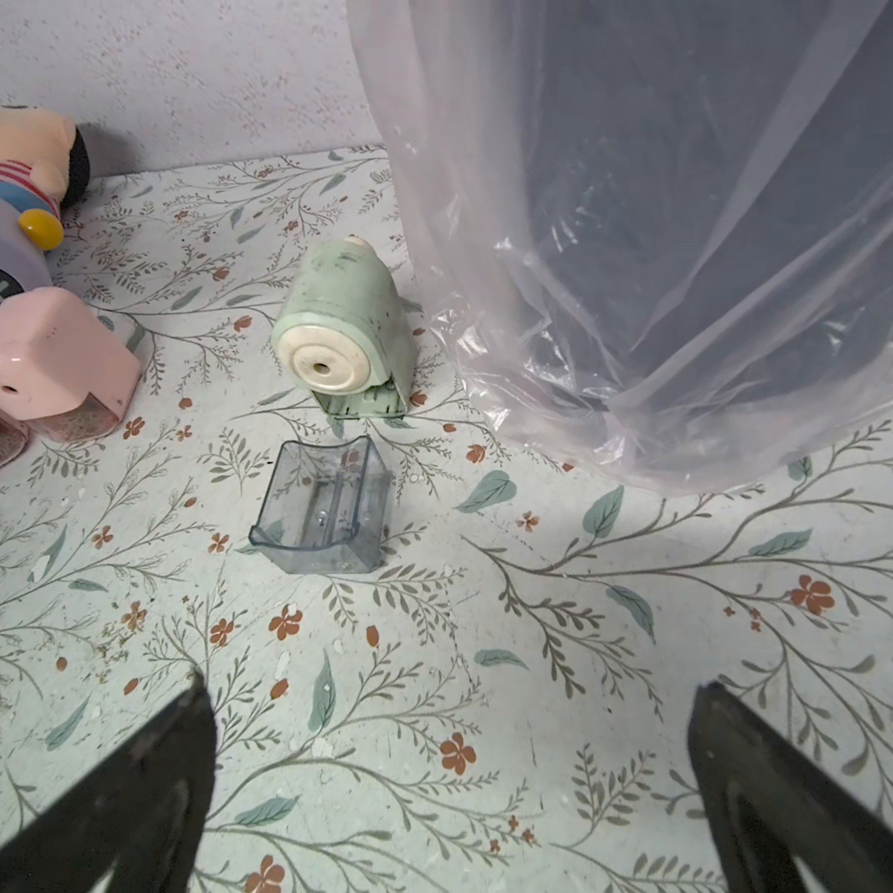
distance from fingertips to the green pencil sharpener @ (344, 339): 0.188 m
